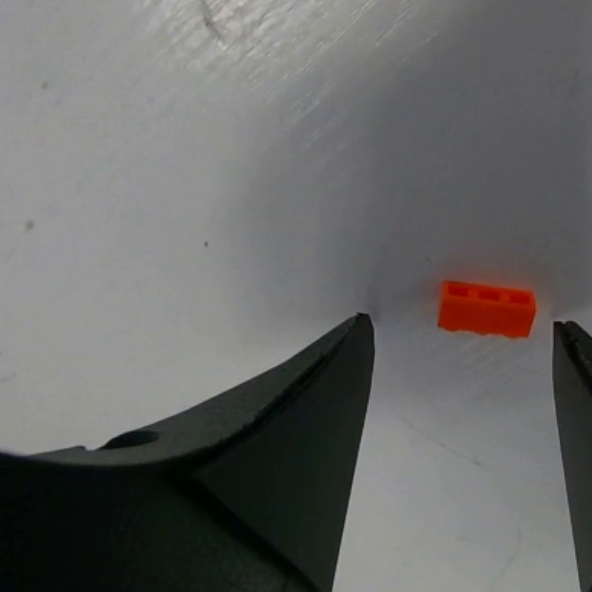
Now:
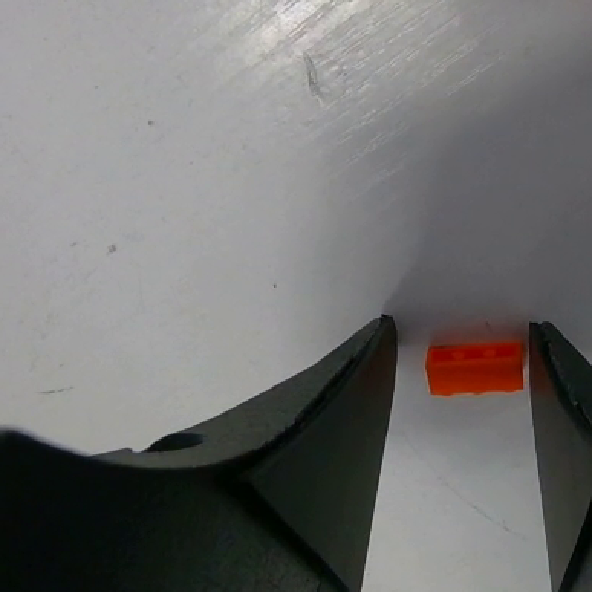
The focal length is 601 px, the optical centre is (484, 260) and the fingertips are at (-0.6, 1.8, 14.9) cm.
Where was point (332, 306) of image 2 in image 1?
[275, 259]
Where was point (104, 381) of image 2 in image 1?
[47, 366]
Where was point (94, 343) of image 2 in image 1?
[28, 327]
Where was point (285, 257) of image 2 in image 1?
[215, 213]
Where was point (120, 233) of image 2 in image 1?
[34, 207]
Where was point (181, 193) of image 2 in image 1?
[91, 158]
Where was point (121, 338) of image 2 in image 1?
[56, 319]
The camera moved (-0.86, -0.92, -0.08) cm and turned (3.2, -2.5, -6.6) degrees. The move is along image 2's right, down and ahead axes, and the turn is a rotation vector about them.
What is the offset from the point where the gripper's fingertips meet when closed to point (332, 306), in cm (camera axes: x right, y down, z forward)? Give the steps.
In image 1: (275, 259)
Lens distortion: small
Without the rotation = (275, 259) rotated by (-3.2, 2.5, 6.6) degrees = (303, 270)
Shift in y = 270 - 306 = -36 px
Pixels from centre = 270 - 260 = 10 px
Depth = (focal length · move down - pixels from centre · move ahead) / shift = (601 · (-0.92) - 10 · (-0.08)) / (-36) = (-552.92 - (-0.8)) / (-36) = -552.12 / (-36) = 15.3 cm
Right of the camera = (x - centre x) · depth / focal length = (332 - 484) · 15.3 / 601 = -3.9 cm
Down from the camera = (y - centre y) · depth / focal length = (306 - 260) · 15.3 / 601 = 1.2 cm
Offset = (right, down, depth) - fingertips = (-3.9, 1.2, 15.3) - (-0.6, 1.8, 14.9) = (-3.3, -0.6, 0.4) cm
Between the fingers? maybe
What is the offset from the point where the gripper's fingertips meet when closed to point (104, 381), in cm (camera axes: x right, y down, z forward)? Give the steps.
In image 1: (47, 366)
Lens distortion: small
Without the rotation = (47, 366) rotated by (-3.2, 2.5, 6.6) degrees = (71, 348)
Shift in x = 71 - 104 = -33 px
Pixels from centre = 71 - 484 = -413 px
Depth = (focal length · move right - pixels from centre · move ahead) / shift = (601 · (-0.86) - (-413) · (-0.08)) / (-33) = (-516.86 - 33.04) / (-33) = -549.9 / (-33) = 16.7 cm
Right of the camera = (x - centre x) · depth / focal length = (104 - 484) · 16.7 / 601 = -10.6 cm
Down from the camera = (y - centre y) · depth / focal length = (381 - 260) · 16.7 / 601 = 3.4 cm
Offset = (right, down, depth) - fingertips = (-10.6, 3.4, 16.7) - (-0.6, 1.8, 14.9) = (-10.0, 1.6, 1.8) cm
Between the fingers? no
